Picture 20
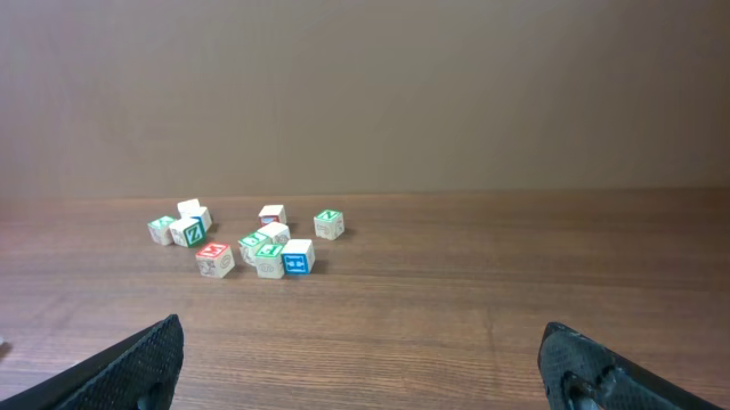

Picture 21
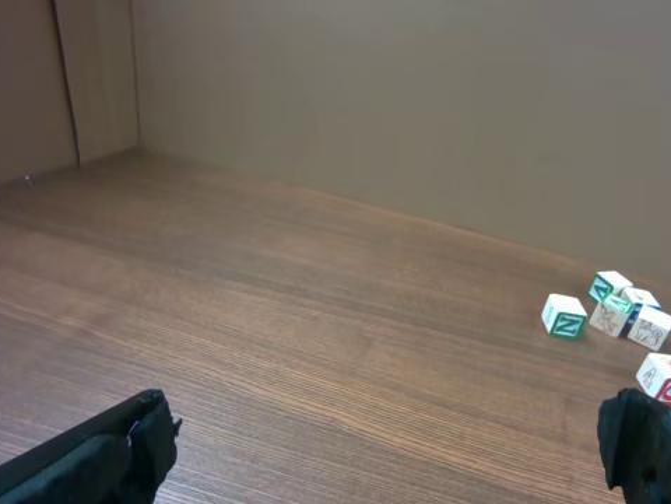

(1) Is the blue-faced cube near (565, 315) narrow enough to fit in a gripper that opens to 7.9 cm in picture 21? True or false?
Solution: true
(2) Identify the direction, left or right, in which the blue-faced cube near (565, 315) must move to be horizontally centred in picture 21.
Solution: left
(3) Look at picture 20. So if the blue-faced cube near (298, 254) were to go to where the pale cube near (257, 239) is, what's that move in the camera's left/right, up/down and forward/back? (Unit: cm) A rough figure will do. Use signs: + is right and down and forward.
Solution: (-6, -1, 3)
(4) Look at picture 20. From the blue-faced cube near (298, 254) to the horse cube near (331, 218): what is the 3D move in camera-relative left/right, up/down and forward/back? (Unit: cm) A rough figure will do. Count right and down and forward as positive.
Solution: (3, -4, 7)
